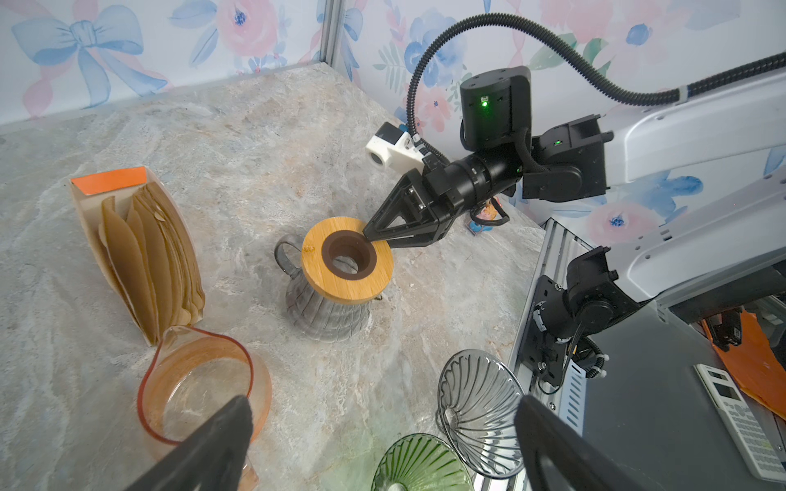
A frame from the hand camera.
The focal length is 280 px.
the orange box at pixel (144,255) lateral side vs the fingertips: left
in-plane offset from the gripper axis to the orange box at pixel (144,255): left 22.0cm / down 2.9cm
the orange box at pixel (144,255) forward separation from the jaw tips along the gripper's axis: 16.6cm
